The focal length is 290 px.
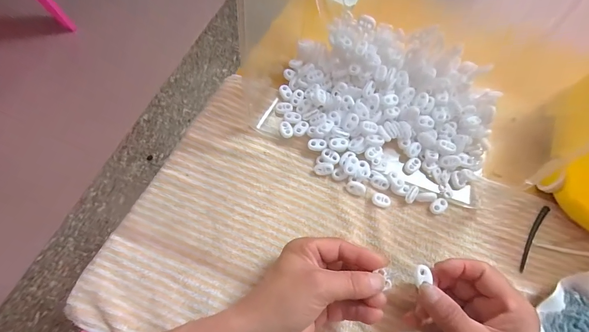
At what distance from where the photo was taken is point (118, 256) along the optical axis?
0.31 metres

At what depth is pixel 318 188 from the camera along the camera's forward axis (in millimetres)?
345

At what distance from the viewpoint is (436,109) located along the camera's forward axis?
0.35 meters

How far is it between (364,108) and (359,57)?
6.2 centimetres

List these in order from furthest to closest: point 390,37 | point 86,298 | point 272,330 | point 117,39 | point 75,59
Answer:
point 117,39, point 75,59, point 390,37, point 86,298, point 272,330

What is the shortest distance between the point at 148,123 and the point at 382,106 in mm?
813

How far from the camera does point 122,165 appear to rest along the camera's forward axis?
0.87 m

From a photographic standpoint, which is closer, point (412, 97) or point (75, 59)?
point (412, 97)

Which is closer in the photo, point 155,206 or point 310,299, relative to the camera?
point 310,299

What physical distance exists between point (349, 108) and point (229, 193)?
6.98 inches

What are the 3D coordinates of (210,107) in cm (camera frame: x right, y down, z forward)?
(-10.7, -7.5, 37.4)

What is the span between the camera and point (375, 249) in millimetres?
323

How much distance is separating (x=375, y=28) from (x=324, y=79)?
3.32 inches

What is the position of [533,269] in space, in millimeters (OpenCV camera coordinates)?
(259, 112, 318)

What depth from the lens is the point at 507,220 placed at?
33.7 cm

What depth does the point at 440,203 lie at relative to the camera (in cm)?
33.7

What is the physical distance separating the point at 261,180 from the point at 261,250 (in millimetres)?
81

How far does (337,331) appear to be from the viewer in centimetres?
28.7

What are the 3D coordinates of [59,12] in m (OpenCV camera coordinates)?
(-0.805, -0.527, 1.009)

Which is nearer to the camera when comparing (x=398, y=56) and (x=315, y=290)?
(x=315, y=290)

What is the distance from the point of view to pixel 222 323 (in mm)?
231

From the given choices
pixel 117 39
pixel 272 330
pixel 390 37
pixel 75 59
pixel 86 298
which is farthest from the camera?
pixel 117 39

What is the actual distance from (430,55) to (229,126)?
26.3cm
